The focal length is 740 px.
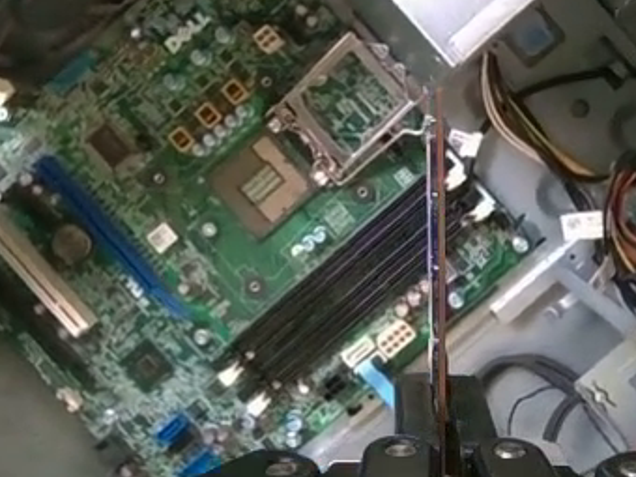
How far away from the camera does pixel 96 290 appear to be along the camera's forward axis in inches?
15.92

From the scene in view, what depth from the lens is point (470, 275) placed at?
0.380 meters

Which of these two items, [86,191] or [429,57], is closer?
[429,57]

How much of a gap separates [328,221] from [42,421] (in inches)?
6.99

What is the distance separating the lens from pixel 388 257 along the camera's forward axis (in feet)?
1.241

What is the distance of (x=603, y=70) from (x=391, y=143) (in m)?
0.117

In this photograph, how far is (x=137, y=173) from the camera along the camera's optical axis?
39.4 cm

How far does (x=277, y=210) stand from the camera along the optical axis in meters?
0.387

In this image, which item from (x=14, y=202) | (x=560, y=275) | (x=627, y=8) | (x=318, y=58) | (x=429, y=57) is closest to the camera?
(x=627, y=8)

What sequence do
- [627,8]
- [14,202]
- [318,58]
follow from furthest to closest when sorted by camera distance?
[14,202] > [318,58] > [627,8]

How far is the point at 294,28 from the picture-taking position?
375 mm

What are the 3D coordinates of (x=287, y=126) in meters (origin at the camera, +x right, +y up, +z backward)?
(-0.015, 0.057, -0.377)

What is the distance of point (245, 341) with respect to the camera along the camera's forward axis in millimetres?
393

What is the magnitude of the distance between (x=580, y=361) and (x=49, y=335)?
283 millimetres

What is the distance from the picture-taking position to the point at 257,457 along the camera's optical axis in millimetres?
118

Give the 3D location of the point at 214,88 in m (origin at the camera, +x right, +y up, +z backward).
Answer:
(-0.053, 0.078, -0.384)

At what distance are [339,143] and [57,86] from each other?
0.150 meters

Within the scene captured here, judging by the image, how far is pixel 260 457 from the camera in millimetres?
118

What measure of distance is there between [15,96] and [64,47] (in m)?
0.066

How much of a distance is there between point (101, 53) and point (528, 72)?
221 mm

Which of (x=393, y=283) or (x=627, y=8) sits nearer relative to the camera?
(x=627, y=8)

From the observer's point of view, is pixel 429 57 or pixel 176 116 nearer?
pixel 429 57

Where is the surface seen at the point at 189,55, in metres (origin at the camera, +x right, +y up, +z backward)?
(-0.065, 0.095, -0.383)
